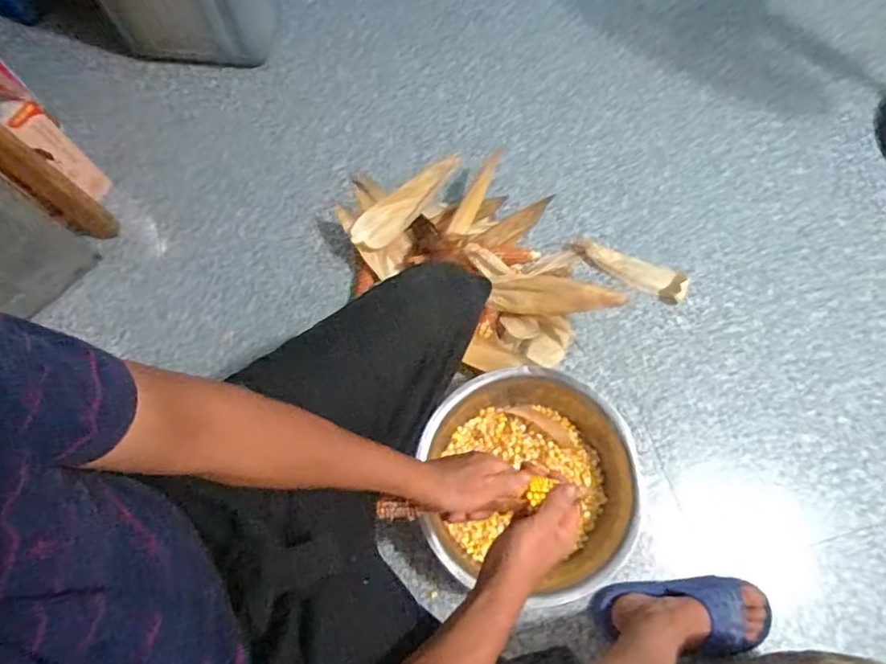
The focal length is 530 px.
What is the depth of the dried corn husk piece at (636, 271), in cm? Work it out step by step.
Edges: (568, 247), (688, 288)
True size: about 23.7 cm
Size in pixels = sqrt((688 - 568)^2 + (288 - 247)^2) = 127 px
Depth = focal length * true size / size in pixels = 530 * 23.7 / 127 = 98.9 cm
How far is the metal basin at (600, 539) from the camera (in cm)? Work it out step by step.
Edges: (531, 366), (531, 608)
True size: about 37.4 cm
Size in pixels = 608 - 366 = 242 px
Depth = focal length * true size / size in pixels = 530 * 37.4 / 242 = 81.9 cm
